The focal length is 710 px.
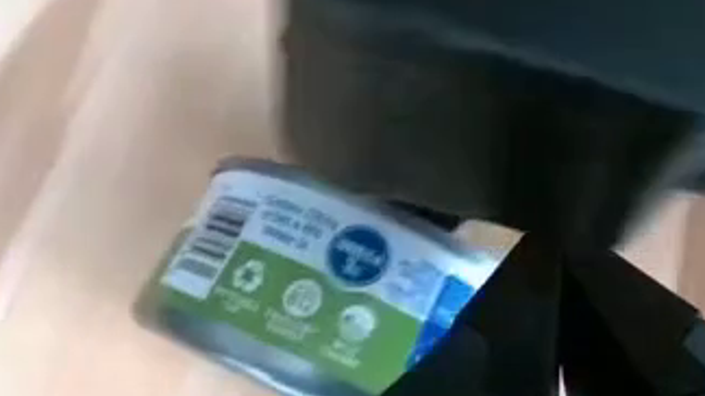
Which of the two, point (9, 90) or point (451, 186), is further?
point (9, 90)

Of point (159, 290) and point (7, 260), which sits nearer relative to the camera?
point (159, 290)

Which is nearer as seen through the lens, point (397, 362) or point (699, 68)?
point (699, 68)

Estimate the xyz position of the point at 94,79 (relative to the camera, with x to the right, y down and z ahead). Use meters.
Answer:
(-0.068, -0.033, 0.208)

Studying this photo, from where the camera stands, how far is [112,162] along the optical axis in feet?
0.666

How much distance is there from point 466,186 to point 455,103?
0.42 inches

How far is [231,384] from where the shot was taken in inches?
7.54

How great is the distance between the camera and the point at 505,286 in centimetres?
8.3

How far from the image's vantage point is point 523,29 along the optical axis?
0.058 meters

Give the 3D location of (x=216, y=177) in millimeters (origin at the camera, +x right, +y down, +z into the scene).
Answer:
(-25, -4, 143)

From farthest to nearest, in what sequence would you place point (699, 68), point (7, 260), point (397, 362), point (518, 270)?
point (7, 260) → point (397, 362) → point (518, 270) → point (699, 68)

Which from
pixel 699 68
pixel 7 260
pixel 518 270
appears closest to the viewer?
pixel 699 68

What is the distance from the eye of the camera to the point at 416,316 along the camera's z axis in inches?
4.81

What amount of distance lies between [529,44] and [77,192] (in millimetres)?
165

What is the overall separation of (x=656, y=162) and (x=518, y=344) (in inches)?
0.88

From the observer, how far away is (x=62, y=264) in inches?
7.66

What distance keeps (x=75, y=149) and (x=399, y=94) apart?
0.158 m

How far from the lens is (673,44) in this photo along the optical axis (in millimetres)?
58

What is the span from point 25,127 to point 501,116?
0.560 feet

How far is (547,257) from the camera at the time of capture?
0.301 feet

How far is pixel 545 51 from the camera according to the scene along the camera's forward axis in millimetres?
57

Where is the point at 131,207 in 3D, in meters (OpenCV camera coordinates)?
(-0.056, 0.002, 0.200)

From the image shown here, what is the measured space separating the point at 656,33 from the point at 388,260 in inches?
2.89
